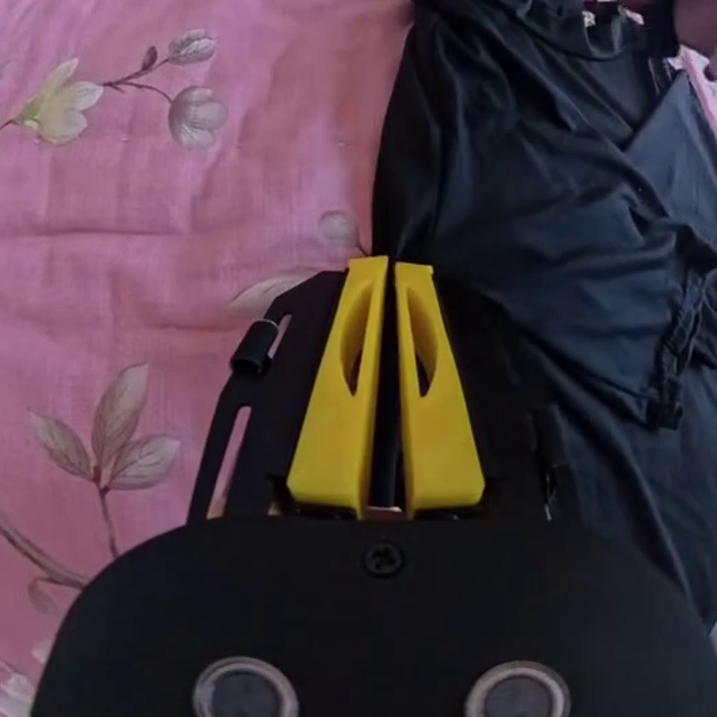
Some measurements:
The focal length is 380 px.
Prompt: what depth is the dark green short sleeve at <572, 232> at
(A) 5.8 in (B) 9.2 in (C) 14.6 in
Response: B

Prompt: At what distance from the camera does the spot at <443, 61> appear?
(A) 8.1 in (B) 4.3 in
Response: A

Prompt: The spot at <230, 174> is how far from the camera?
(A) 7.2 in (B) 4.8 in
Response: A

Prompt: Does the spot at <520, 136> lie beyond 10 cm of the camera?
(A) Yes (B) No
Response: A

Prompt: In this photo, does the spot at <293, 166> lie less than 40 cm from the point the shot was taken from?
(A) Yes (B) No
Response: A

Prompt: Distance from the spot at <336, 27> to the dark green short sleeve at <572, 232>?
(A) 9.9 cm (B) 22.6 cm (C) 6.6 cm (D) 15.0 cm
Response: B

